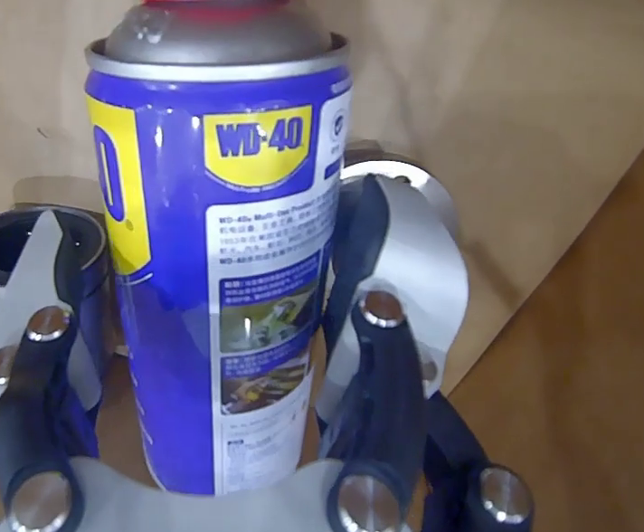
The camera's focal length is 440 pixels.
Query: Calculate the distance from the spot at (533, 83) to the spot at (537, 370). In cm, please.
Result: around 10.1 cm
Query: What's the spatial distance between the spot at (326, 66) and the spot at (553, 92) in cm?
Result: around 9.1 cm
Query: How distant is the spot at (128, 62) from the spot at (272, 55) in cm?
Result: around 2.6 cm
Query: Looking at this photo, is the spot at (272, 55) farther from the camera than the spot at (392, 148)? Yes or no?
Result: no
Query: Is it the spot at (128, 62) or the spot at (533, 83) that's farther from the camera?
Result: the spot at (533, 83)
